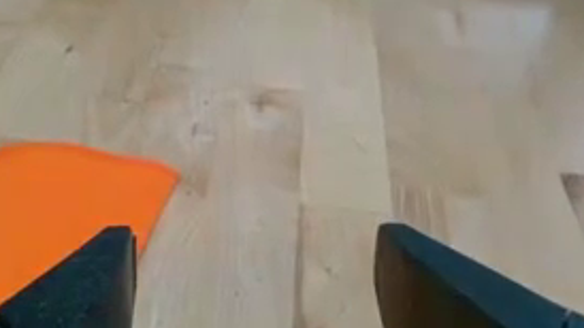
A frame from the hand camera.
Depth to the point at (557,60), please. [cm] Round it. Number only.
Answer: 50
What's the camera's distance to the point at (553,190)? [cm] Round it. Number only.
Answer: 39
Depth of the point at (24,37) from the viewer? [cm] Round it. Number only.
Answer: 43
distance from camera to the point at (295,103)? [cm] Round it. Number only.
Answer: 42
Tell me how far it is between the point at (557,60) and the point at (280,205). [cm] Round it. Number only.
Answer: 25
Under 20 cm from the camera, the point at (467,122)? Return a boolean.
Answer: False
